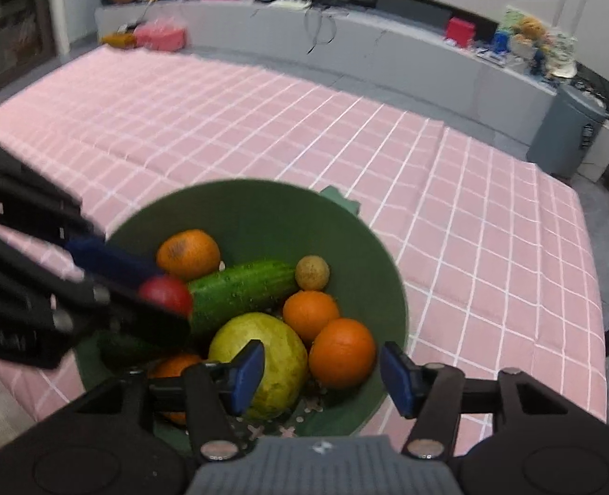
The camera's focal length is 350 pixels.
In the comparison between the spot at (367, 382) and the spot at (451, 294), the closer to the camera is the spot at (367, 382).
In the comparison between the spot at (72, 209) and the spot at (268, 103), the closer to the camera is the spot at (72, 209).
In the comparison between the spot at (172, 200) and the spot at (115, 141), the closer to the camera is the spot at (172, 200).
From the spot at (115, 141) to the spot at (72, 209) it is 32.6 centimetres.
In this image, the depth of the spot at (433, 437) is roughly 5.8 centimetres.
The Euclidean distance from the spot at (433, 437) to the spot at (451, 294) measures 25.1 centimetres.
